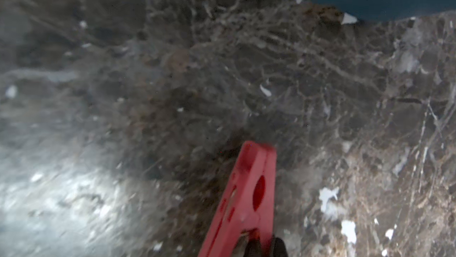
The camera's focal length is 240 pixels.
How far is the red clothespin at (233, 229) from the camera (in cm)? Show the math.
Physical size ≈ 2.2 cm
Edge pixels: (212, 220), (269, 244)
Apparent size = sqrt((269 - 212)^2 + (244 - 220)^2) = 62 px
Depth = focal length * physical size / apparent size = 240 * 2.2 / 62 = 8.5 cm
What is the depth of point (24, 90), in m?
0.077
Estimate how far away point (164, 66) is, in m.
0.089
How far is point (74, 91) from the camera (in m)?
0.081
